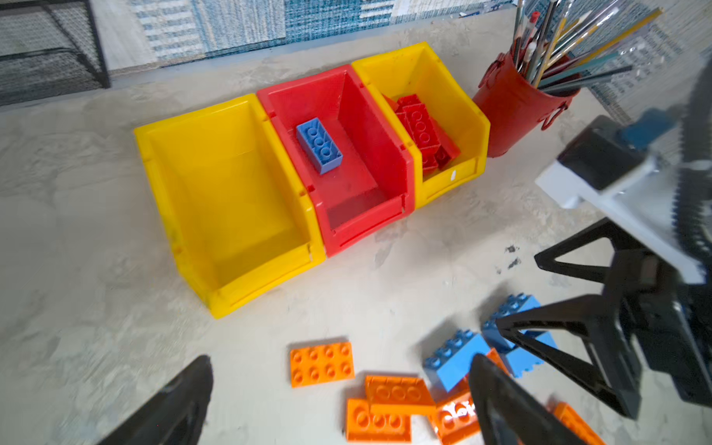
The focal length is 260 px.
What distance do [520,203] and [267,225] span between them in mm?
360

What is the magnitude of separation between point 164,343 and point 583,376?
0.343 metres

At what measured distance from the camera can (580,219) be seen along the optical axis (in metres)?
0.414

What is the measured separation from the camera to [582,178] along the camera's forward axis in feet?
0.558

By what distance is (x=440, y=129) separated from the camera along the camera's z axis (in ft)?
1.212

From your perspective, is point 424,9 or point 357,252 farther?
point 424,9

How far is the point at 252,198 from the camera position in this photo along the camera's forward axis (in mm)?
311

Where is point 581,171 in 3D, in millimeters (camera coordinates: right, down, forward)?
(138, -29, 169)

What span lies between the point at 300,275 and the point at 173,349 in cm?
13.9

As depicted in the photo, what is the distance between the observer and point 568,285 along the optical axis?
1.216 feet

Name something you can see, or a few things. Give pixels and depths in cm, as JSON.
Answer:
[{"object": "red bin", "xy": [365, 120], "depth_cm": 31.9}, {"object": "empty yellow bin", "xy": [223, 184], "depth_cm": 30.9}]

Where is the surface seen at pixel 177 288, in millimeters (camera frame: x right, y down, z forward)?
(-189, 65, 267)

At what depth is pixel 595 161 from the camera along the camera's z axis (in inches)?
6.42

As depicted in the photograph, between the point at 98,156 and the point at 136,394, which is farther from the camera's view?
the point at 98,156

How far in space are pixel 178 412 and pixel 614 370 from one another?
21.0 centimetres

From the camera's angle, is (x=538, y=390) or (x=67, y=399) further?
(x=538, y=390)

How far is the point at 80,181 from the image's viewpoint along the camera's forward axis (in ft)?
0.914

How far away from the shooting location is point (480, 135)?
336 mm
